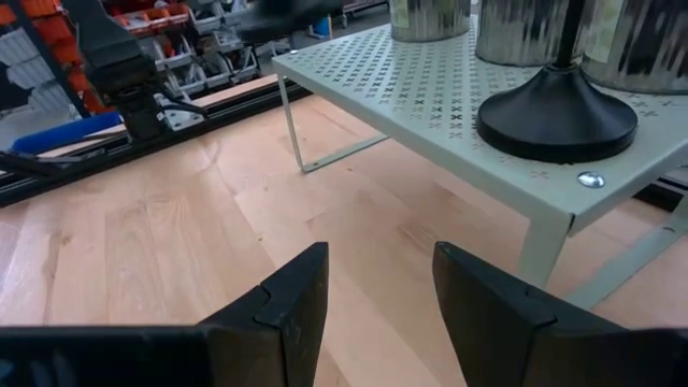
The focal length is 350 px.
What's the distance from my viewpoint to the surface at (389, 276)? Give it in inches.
11
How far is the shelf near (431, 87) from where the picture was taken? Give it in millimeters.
235
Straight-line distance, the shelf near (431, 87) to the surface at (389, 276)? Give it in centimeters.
15
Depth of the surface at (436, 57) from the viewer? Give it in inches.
11
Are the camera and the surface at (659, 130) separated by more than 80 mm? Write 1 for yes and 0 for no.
1
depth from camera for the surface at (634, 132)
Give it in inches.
6
